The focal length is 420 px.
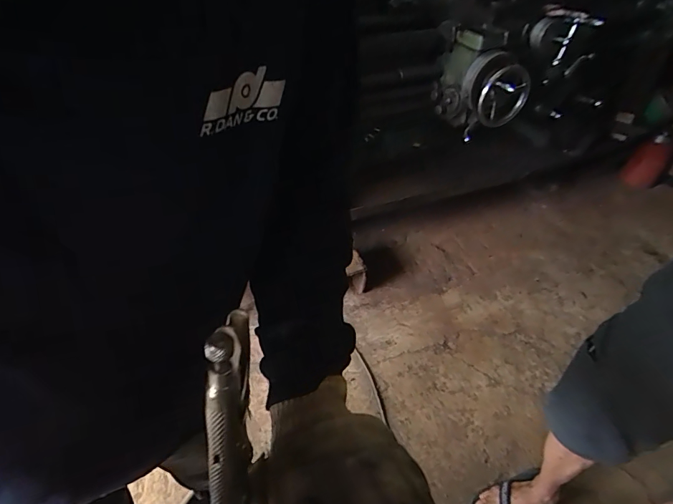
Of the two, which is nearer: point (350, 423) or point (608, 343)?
point (350, 423)

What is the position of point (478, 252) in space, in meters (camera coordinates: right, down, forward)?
(0.620, 0.001, 1.821)

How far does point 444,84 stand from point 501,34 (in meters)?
0.234

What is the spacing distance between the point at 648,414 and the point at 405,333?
893 millimetres

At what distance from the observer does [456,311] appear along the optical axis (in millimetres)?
1587

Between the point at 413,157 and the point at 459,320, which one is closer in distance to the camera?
the point at 459,320

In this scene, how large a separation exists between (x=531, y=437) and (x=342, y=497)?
1184 millimetres

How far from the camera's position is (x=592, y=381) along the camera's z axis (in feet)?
2.239

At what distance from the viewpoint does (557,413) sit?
2.634 feet

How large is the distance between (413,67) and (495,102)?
0.383m

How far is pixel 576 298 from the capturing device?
1621 mm

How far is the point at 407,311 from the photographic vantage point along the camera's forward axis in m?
1.559

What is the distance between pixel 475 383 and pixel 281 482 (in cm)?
119.6

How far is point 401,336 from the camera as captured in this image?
1472 mm

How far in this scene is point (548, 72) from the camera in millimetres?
1467

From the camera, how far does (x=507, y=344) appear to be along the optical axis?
1.461m

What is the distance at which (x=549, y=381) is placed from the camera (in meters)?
1.375

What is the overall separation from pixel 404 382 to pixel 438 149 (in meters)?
1.238

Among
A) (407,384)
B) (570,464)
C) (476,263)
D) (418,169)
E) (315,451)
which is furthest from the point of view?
(418,169)

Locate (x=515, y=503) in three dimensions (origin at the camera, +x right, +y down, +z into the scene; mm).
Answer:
(459, 643, 1069)

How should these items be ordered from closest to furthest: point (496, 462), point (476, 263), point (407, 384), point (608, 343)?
point (608, 343)
point (496, 462)
point (407, 384)
point (476, 263)

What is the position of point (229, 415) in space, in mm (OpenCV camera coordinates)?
(-55, 85, 216)

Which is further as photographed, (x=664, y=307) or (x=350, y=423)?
(x=664, y=307)
